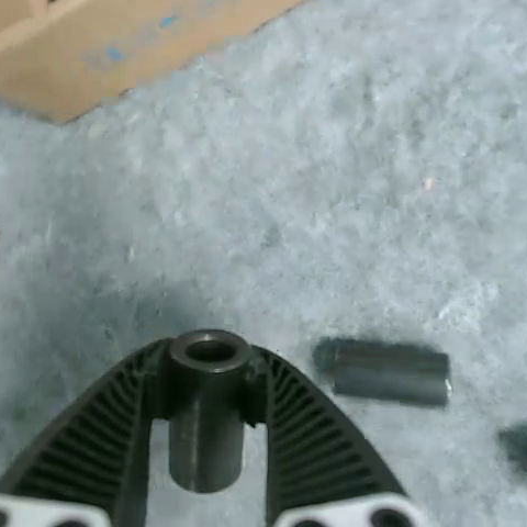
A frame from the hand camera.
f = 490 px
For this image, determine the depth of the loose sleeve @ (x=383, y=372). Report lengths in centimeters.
Depth: 14.9 centimeters.
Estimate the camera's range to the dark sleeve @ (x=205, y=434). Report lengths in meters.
It's about 0.111 meters away.
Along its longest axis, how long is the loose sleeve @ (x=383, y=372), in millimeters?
I'd guess 33 millimeters.
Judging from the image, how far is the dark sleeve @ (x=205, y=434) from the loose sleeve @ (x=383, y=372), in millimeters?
About 64 millimeters, straight-line.
